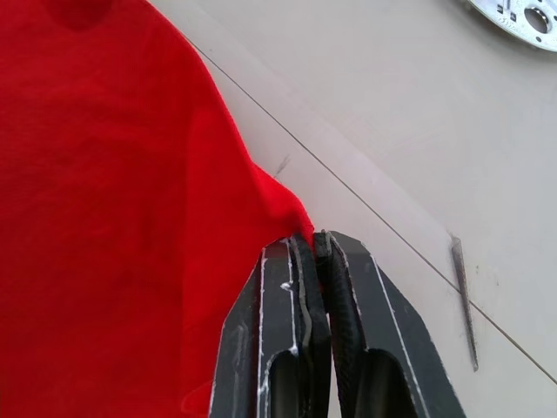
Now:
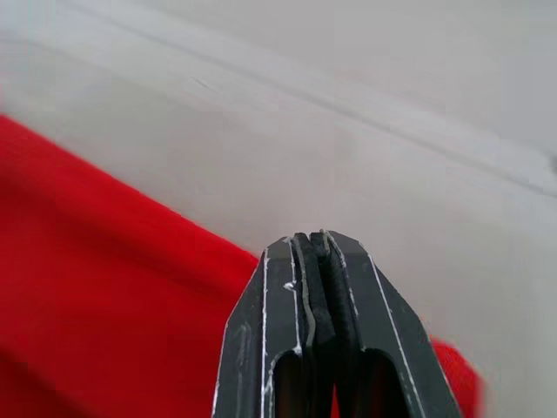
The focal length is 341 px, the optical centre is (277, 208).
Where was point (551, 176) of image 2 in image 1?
[441, 248]
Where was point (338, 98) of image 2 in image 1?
[290, 116]
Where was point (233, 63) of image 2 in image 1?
[203, 43]
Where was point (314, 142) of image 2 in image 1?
[250, 153]
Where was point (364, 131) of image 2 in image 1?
[300, 157]
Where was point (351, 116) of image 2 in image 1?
[294, 138]
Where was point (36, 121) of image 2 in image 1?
out of view
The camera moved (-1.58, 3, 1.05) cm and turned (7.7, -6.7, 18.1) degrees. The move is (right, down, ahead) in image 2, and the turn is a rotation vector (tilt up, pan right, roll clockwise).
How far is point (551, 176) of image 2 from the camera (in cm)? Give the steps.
In image 1: (441, 248)
Lens distortion: too large to triangulate
Depth ≈ 16.8 cm
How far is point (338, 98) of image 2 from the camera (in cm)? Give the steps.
In image 1: (290, 116)
Lens distortion: small
Without the rotation = (290, 116) rotated by (-7.7, 6.7, -18.1) degrees = (307, 157)
Parallax in y = 157 − 98 = 59 px
Pixels from centre = 157 − 208 = -51 px
Depth = (focal length × move down − pixels from centre × move ahead) ÷ parallax = (341 × 3 − (-51) × 1.05) ÷ 59 = (1023 − (-53.55)) ÷ 59 = 1076.55 ÷ 59 = 18.2 cm
